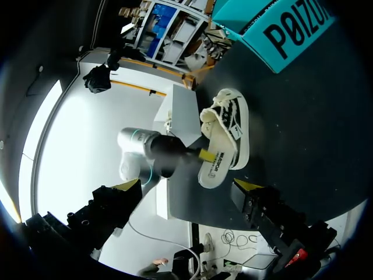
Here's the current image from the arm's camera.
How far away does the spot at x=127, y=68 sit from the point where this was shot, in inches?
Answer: 70.1 inches
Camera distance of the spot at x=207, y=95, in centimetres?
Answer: 55.0 centimetres
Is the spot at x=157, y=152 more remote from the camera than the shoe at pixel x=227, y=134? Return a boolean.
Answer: True
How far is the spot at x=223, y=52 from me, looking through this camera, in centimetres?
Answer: 140.5 centimetres
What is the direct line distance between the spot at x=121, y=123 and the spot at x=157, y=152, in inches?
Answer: 63.7 inches
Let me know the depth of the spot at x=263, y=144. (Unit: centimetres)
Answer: 26.5 centimetres
